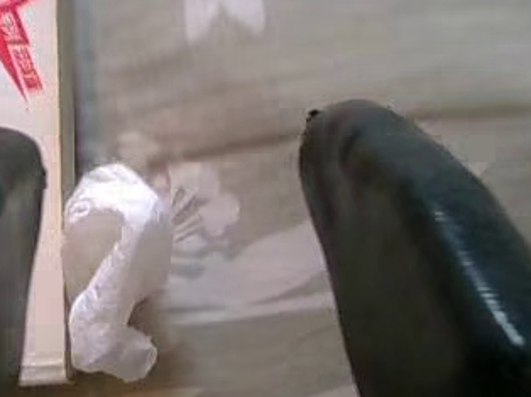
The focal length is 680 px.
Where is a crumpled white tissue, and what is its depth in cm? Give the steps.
Position in the image: (117, 266)
Edge pixels: (108, 374), (123, 164)
Apparent span = sqrt((123 - 108)^2 + (374 - 164)^2) = 211 px
Actual span ≈ 5.0 cm
Distance = focal length * actual span / apparent span = 680 * 5.0 / 211 = 16.1 cm
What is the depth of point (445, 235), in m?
0.064
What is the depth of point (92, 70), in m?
0.185
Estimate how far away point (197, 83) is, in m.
0.179
